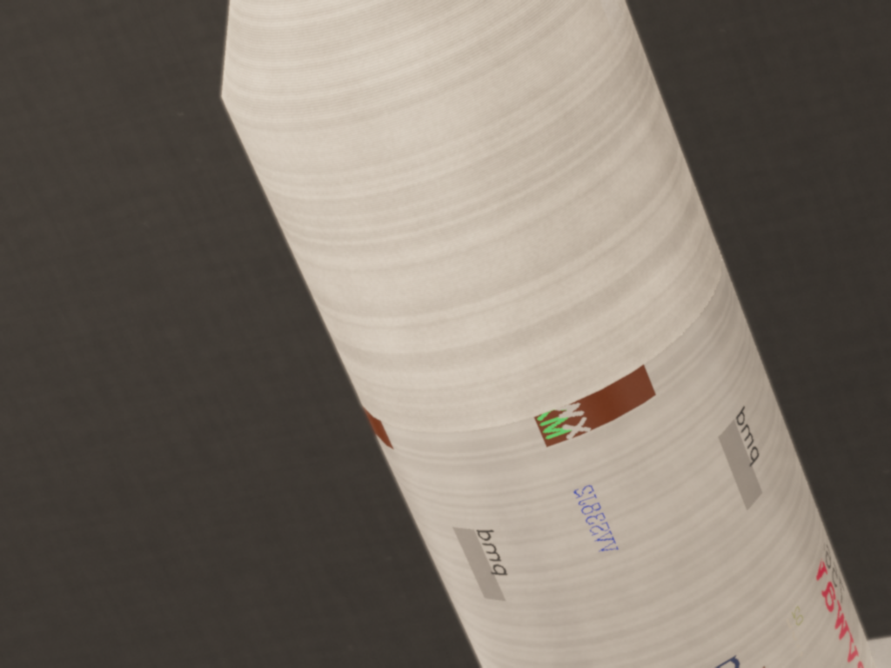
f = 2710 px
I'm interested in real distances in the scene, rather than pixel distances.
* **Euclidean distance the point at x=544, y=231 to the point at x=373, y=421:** 72 millimetres
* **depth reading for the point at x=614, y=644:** 603 millimetres
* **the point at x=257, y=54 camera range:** 559 millimetres
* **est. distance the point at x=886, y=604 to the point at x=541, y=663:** 310 millimetres
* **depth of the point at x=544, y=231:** 558 millimetres
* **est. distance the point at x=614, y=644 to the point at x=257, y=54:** 154 millimetres
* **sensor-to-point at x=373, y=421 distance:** 606 millimetres
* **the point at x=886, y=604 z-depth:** 897 millimetres
